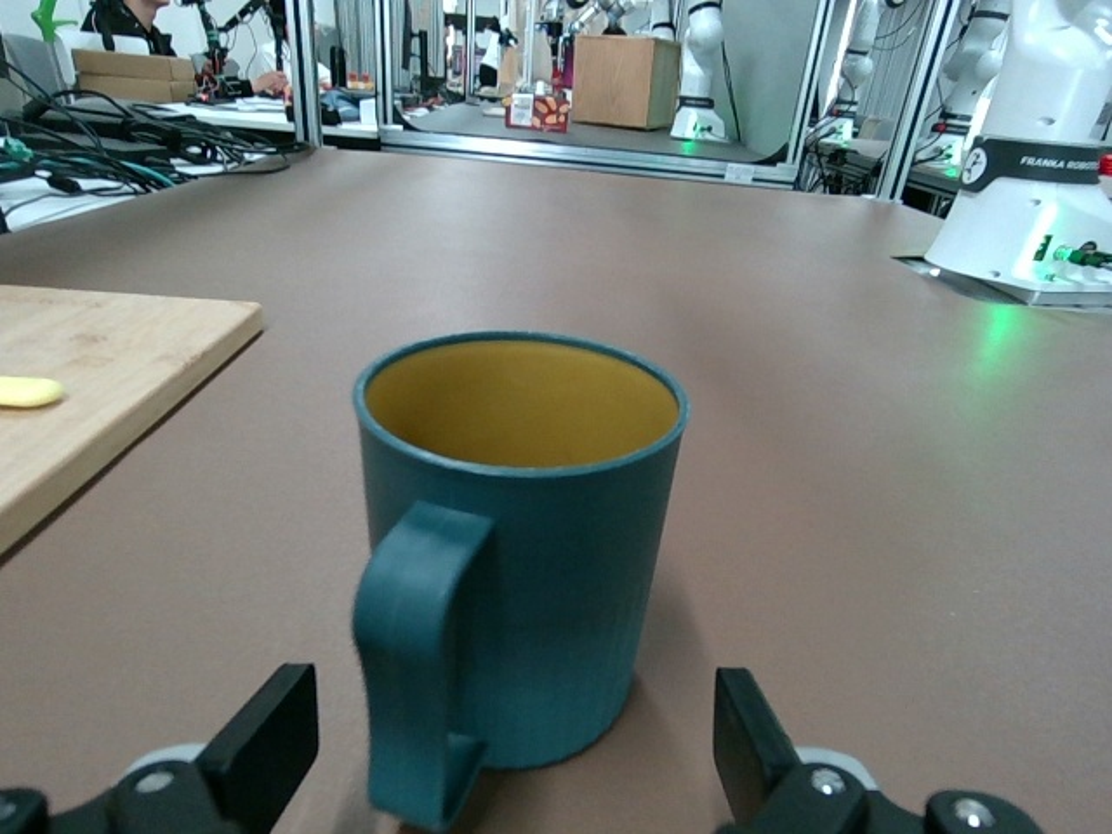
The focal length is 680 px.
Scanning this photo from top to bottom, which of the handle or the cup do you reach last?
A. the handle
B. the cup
A
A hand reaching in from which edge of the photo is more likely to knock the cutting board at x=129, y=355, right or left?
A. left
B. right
A
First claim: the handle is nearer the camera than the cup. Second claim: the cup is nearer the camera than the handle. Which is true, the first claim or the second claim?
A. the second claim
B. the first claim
B
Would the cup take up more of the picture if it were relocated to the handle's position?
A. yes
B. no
A
